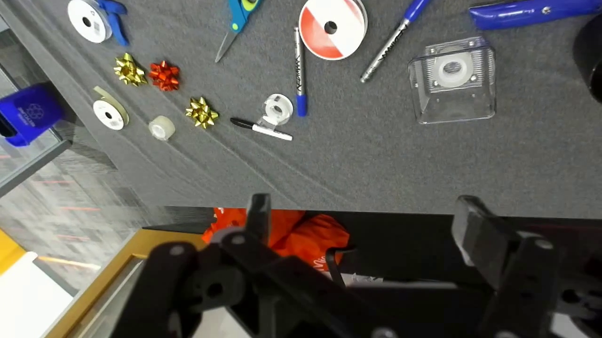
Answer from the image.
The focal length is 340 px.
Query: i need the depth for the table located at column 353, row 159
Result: 70.8 cm
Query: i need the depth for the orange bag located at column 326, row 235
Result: 168.5 cm
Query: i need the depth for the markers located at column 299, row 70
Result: 60.5 cm
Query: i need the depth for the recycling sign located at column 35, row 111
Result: 203.9 cm
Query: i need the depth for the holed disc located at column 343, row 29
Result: 51.5 cm
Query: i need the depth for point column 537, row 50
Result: 47.3 cm
